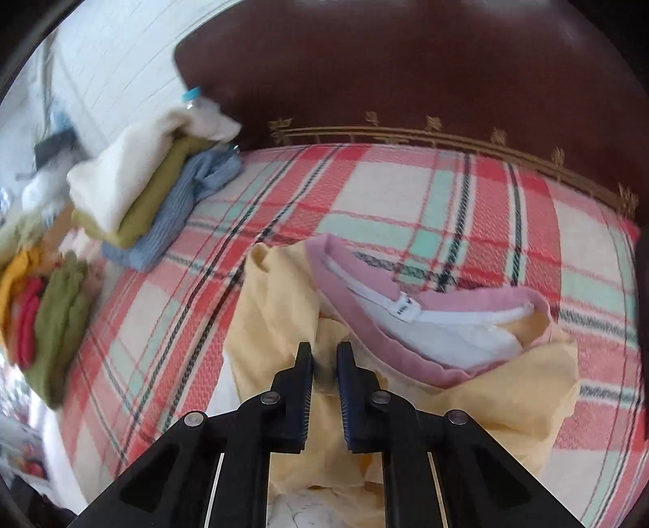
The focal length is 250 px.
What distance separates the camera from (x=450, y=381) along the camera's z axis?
0.11 metres

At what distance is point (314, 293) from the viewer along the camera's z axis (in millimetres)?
128

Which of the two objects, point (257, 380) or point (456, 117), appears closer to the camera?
point (257, 380)

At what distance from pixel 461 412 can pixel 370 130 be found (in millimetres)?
302

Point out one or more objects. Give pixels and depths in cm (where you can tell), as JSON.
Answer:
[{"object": "dark headboard", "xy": [406, 73]}, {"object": "pink collar", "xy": [357, 284], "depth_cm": 15.3}]

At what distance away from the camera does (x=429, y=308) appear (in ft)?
0.44

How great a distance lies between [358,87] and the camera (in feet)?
0.71

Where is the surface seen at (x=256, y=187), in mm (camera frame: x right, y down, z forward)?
(-79, -111, 262)

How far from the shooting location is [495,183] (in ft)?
0.57

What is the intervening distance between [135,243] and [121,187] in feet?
0.24

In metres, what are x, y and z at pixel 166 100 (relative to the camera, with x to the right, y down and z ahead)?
(-0.335, -0.386, 0.336)

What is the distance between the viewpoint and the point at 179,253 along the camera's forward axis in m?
0.24

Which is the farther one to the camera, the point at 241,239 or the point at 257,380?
the point at 241,239

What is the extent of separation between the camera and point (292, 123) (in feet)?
0.98

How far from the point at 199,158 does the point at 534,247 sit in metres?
0.37

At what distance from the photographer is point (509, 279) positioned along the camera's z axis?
134 mm

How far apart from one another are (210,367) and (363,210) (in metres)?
0.17

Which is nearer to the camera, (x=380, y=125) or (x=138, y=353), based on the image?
(x=138, y=353)
